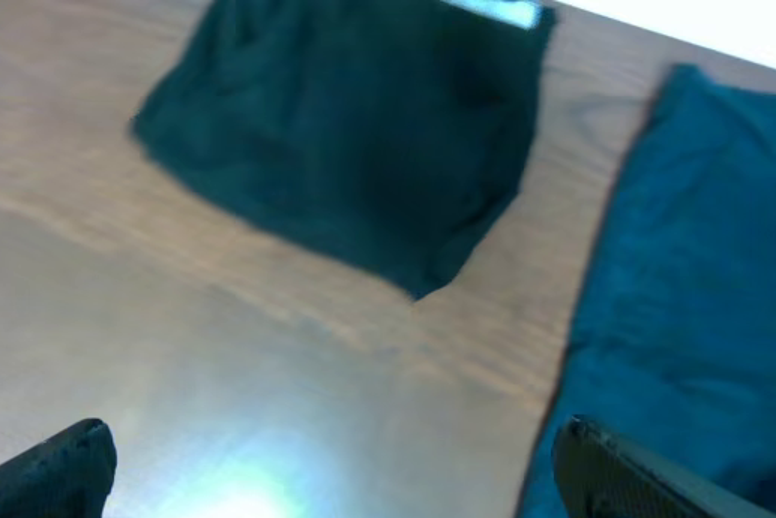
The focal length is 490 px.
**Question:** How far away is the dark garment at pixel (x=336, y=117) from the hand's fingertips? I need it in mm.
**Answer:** 325

